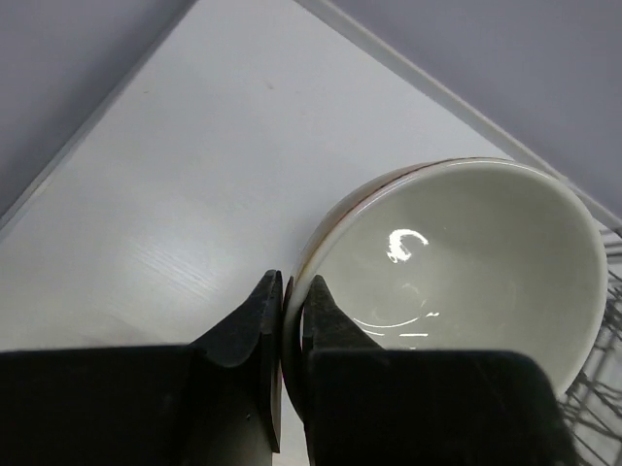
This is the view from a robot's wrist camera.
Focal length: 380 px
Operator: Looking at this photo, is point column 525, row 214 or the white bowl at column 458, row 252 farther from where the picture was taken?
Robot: white bowl at column 458, row 252
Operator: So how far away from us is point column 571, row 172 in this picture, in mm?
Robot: 592
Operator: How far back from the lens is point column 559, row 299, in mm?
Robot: 142
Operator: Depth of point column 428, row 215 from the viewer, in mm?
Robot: 150
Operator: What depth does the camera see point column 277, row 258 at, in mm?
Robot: 438
